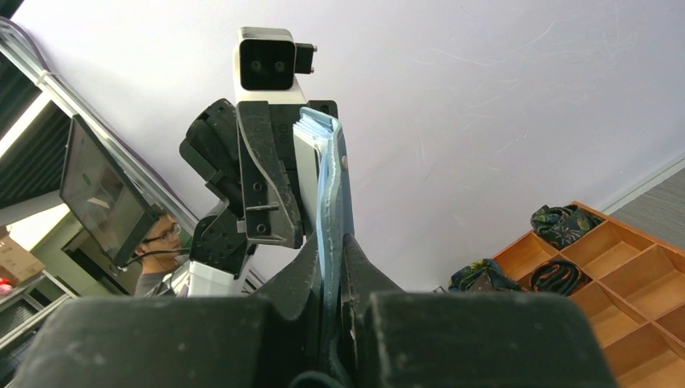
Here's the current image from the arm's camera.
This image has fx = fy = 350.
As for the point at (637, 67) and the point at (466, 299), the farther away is the point at (637, 67).
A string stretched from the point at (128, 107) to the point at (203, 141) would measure 0.45 metres.
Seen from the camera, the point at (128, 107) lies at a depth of 0.65 metres.
